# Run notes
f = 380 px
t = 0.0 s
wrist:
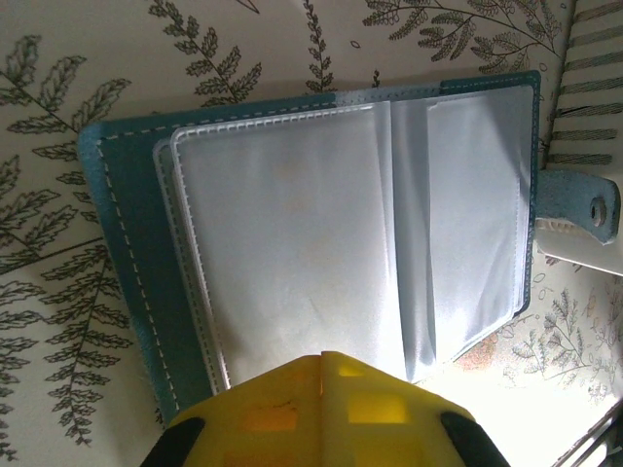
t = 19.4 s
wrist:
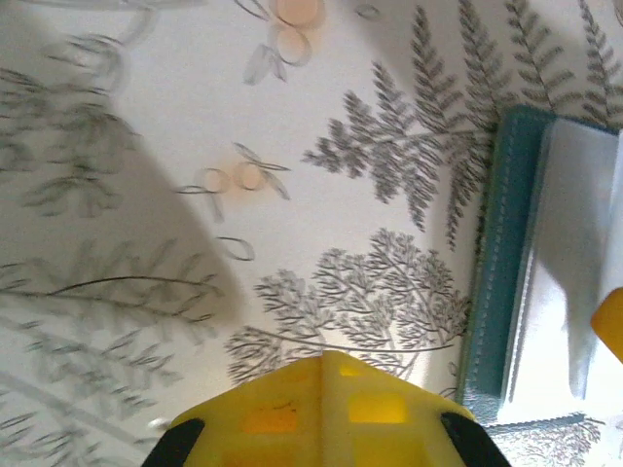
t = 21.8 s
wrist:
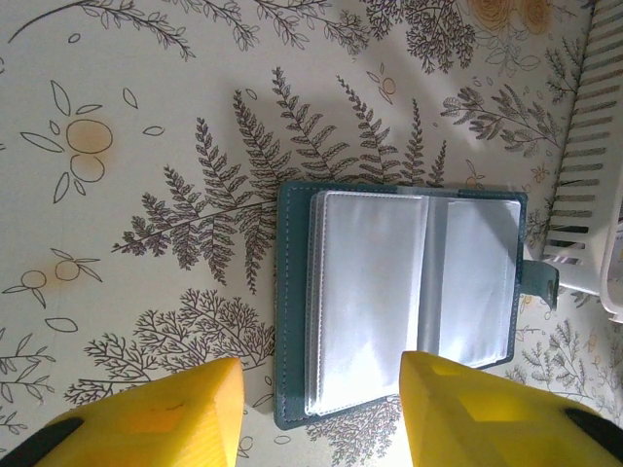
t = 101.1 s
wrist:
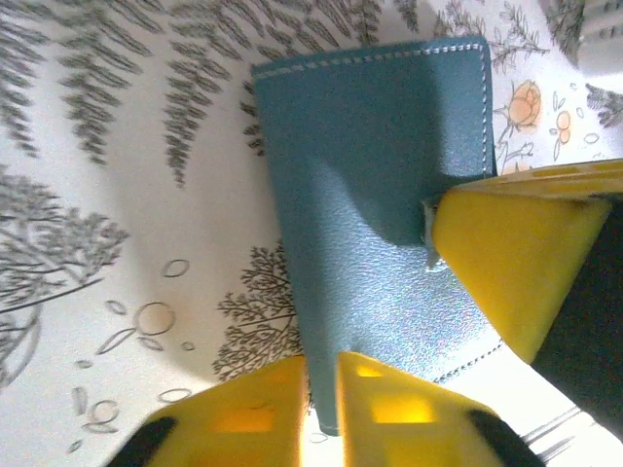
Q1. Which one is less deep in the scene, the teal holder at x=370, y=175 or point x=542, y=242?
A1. point x=542, y=242

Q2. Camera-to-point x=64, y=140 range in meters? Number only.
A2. 0.081

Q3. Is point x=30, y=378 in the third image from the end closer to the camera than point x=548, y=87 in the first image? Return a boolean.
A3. true

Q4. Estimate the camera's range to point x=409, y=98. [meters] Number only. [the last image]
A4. 0.098

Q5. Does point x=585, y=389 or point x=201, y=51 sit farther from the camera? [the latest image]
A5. point x=201, y=51

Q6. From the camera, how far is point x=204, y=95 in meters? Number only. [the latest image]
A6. 0.093

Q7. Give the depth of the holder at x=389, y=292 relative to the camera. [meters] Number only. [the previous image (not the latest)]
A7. 0.174

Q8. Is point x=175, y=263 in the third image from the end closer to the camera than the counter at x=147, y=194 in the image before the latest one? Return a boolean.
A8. true

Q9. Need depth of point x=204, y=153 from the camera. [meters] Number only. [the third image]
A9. 0.138

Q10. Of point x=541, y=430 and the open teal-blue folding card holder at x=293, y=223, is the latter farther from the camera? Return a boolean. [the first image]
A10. false

